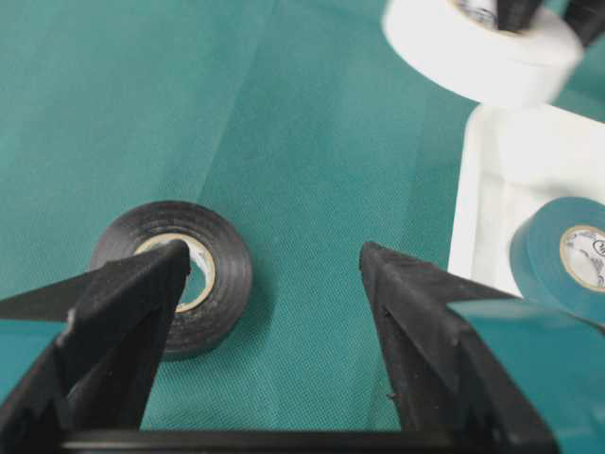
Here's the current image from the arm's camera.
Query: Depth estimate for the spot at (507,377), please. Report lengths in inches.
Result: 3.1 inches.
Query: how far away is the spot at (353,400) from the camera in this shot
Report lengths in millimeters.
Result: 279 millimeters.
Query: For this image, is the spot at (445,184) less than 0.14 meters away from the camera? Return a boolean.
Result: False
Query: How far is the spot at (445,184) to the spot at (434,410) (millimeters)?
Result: 239 millimeters.
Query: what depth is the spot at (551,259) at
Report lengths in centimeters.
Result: 30.9 centimeters.
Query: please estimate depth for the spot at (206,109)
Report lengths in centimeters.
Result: 33.0 centimeters.
